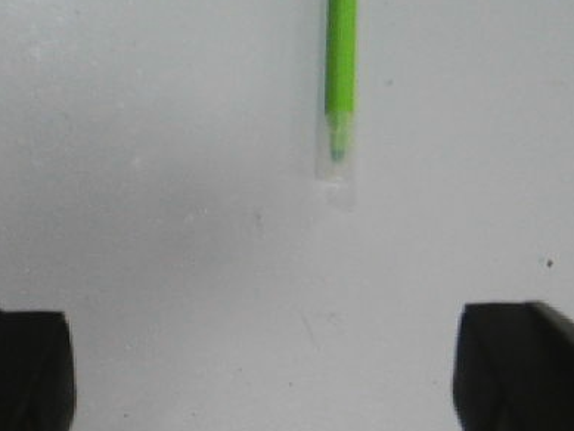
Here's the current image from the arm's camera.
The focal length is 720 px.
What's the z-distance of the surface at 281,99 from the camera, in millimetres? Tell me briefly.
The surface at 281,99 sits 379 millimetres from the camera.
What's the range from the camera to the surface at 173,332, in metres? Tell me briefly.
The depth of the surface at 173,332 is 0.349 metres.
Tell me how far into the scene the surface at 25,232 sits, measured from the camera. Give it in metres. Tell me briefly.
The distance from the camera to the surface at 25,232 is 0.349 metres.
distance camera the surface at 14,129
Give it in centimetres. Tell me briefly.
In camera coordinates, the surface at 14,129 has a depth of 35.8 centimetres.
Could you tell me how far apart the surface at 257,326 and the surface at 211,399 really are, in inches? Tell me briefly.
As the crow flies, the surface at 257,326 to the surface at 211,399 is 1.5 inches.
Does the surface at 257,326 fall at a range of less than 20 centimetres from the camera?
no
